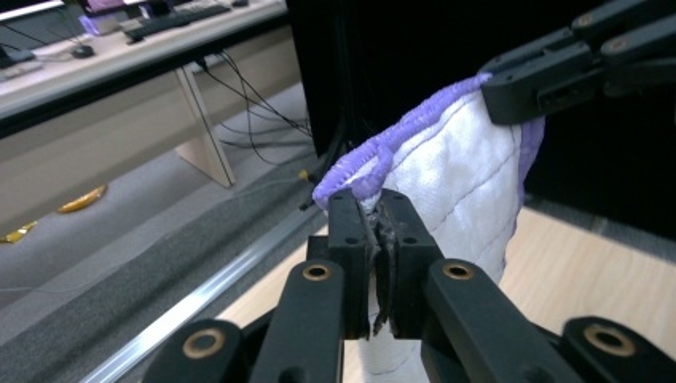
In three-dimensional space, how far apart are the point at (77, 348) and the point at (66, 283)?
358 mm.
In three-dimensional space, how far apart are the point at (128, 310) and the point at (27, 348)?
320 mm.
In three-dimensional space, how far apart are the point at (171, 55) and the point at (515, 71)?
1011 mm.
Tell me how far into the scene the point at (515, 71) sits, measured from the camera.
144 mm.
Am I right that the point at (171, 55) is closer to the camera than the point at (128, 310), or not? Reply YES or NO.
YES.
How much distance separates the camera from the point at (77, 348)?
1135 mm.
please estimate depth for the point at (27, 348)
1162 mm.
